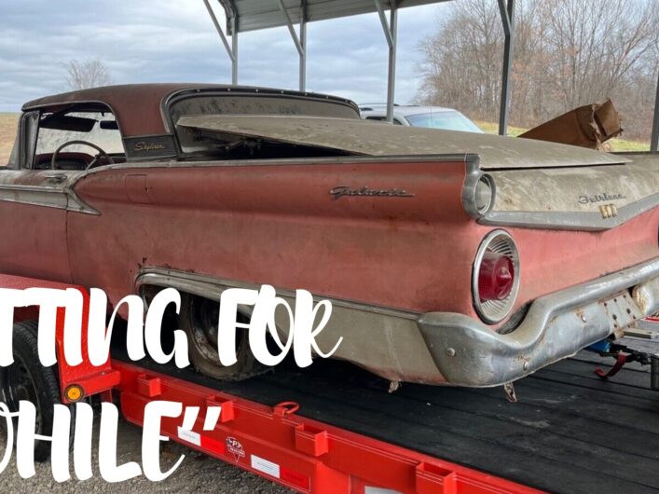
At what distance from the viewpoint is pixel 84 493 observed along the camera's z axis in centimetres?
302

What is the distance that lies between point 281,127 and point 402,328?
44.5 inches

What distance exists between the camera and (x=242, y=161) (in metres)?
2.45

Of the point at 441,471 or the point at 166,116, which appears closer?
the point at 441,471

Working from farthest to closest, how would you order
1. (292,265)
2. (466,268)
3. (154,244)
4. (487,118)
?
(487,118), (154,244), (292,265), (466,268)

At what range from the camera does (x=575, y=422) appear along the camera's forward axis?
8.11 ft

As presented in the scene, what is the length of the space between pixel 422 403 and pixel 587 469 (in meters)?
0.74

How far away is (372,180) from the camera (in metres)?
2.05

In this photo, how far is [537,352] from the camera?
212 cm

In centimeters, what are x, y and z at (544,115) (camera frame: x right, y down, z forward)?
(389, -238, 1222)

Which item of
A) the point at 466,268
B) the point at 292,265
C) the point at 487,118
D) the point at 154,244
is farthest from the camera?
the point at 487,118

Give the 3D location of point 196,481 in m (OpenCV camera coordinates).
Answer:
(-0.62, 1.09, 3.09)

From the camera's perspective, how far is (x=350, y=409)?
262cm

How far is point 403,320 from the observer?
2.07 metres

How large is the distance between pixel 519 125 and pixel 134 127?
1080cm

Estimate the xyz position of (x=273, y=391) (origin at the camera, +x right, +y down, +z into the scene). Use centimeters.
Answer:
(-24, 62, 284)

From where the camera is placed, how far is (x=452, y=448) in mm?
2245

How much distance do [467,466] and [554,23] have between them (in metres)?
11.0

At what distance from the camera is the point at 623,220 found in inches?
103

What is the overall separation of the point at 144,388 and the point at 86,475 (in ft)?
2.00

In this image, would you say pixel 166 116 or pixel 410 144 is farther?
pixel 166 116

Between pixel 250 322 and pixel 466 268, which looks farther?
pixel 250 322

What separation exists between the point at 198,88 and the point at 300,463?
190 cm
